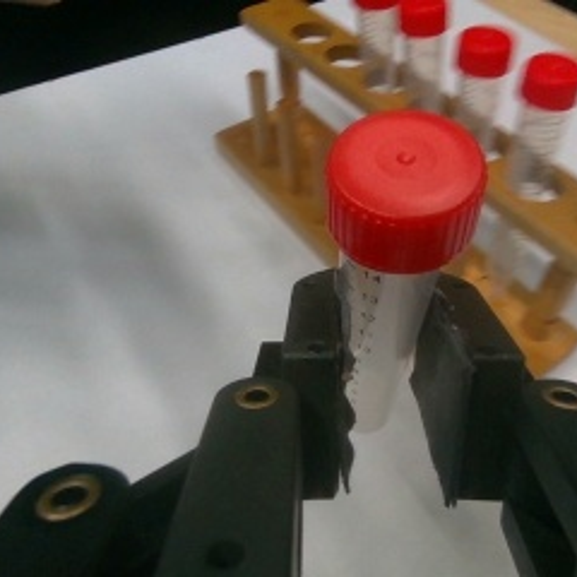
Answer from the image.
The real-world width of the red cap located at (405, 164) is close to 1.9 centimeters.
